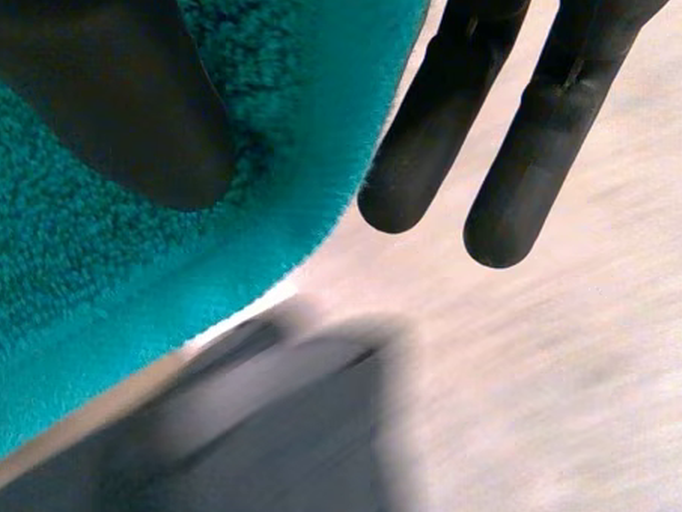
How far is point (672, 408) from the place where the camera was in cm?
60.1

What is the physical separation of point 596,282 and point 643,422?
0.528ft

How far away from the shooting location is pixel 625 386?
0.604 meters

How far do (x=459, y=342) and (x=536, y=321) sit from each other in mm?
79

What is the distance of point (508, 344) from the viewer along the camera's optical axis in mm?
615

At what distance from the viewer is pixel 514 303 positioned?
1.966ft

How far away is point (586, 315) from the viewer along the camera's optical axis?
0.588 m

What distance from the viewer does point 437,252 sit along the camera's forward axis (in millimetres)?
598

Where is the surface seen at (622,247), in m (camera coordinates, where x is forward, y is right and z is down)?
(0.561, 0.261, -0.008)

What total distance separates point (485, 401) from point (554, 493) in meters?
0.134

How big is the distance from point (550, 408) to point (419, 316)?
16.7cm

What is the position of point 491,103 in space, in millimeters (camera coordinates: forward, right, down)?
(541, 136, -139)

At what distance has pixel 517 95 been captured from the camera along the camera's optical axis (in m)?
0.535

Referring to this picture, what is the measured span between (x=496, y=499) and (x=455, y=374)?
0.537 feet

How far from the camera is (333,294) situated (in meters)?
0.636

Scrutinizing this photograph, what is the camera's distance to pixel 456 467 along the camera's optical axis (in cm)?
67.6

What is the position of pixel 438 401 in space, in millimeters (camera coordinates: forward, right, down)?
(653, 106, 158)

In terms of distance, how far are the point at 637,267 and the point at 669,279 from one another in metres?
0.030
